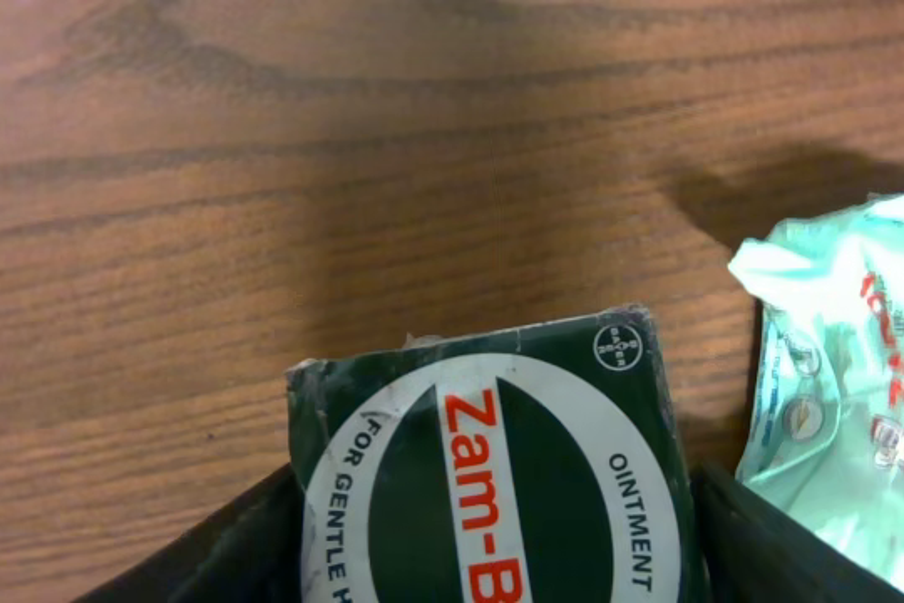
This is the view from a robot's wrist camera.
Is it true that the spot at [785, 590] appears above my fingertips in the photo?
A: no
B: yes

A

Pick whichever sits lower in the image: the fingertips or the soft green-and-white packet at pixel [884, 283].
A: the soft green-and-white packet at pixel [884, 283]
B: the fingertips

B

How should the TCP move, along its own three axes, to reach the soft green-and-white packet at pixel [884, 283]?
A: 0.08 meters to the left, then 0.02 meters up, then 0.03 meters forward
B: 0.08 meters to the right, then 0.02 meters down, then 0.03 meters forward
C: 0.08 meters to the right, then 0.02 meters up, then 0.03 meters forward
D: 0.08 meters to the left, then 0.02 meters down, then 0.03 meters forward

C

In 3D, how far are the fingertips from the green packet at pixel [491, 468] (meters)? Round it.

0.02 meters.

